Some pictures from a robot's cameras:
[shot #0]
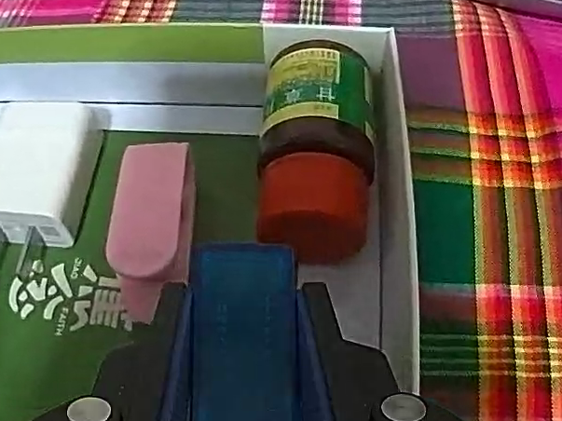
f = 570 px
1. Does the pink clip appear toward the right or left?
left
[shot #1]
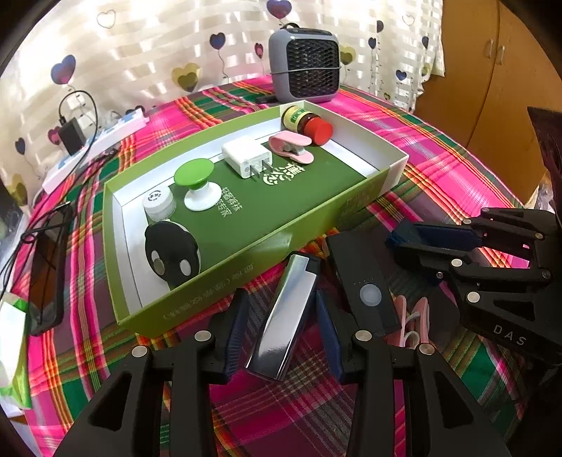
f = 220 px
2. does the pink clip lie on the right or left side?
right
